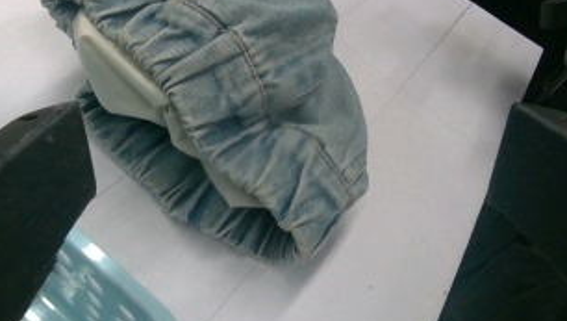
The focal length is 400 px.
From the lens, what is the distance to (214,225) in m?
0.213

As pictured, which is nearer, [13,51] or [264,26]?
[264,26]

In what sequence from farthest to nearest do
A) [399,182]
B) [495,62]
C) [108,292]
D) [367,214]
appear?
[495,62] → [399,182] → [367,214] → [108,292]

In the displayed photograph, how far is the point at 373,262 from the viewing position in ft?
0.862

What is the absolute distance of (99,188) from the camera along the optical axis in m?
0.223

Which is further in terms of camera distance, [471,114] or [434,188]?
[471,114]

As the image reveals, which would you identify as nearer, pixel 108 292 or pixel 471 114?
pixel 108 292

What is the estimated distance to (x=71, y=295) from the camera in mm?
163

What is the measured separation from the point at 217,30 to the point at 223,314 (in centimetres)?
14.7

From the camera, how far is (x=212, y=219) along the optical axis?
0.701ft

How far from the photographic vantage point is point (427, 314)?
0.255 metres

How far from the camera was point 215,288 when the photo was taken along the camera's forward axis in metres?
0.217

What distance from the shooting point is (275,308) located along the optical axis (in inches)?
8.79

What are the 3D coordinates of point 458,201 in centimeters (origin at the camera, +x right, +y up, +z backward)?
(13.7, -3.2, -32.1)

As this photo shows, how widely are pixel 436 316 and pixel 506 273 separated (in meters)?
0.096

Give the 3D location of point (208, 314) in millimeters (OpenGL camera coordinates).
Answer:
(-39, -80, -209)

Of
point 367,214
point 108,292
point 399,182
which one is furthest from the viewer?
point 399,182

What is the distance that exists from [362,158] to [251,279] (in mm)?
95

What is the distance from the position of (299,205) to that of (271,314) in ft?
0.219

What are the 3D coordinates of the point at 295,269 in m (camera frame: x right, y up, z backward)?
(0.007, -0.065, -0.241)

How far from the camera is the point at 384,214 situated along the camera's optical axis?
0.288 meters

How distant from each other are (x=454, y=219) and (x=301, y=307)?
5.83 inches

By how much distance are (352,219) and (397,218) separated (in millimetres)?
37
